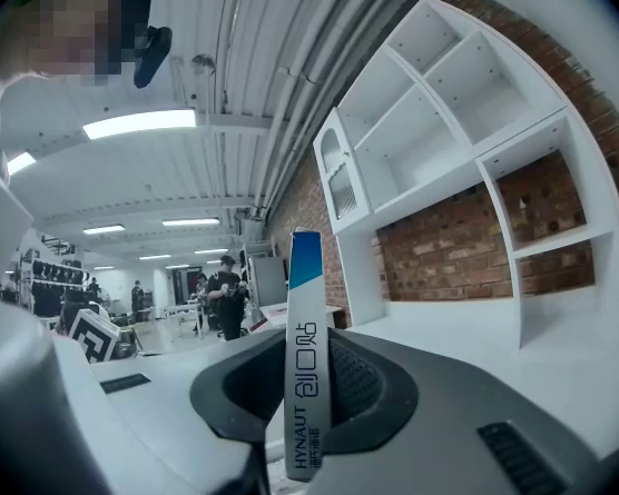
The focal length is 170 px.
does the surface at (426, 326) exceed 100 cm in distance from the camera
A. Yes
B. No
B
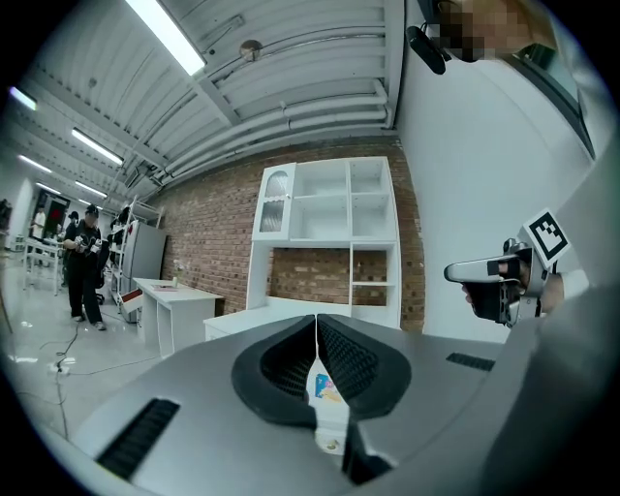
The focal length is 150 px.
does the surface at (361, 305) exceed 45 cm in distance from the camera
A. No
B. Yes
B
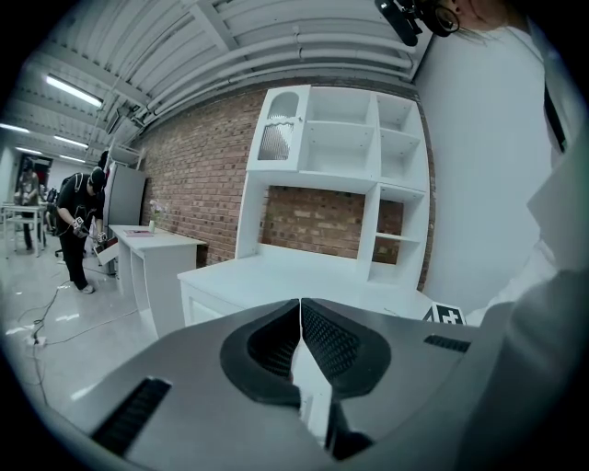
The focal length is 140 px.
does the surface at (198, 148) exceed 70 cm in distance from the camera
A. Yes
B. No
A
